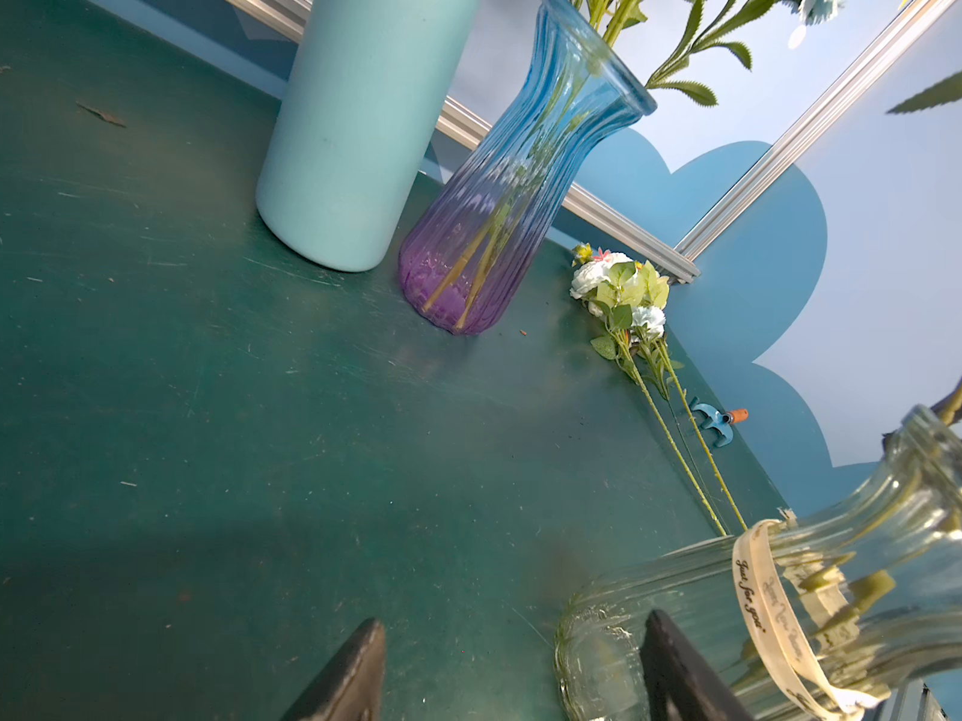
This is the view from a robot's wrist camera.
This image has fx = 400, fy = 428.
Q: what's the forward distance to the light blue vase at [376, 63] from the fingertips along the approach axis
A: 212mm
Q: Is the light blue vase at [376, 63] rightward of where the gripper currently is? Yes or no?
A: No
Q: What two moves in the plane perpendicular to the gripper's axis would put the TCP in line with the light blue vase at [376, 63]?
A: Left by 77mm, up by 136mm
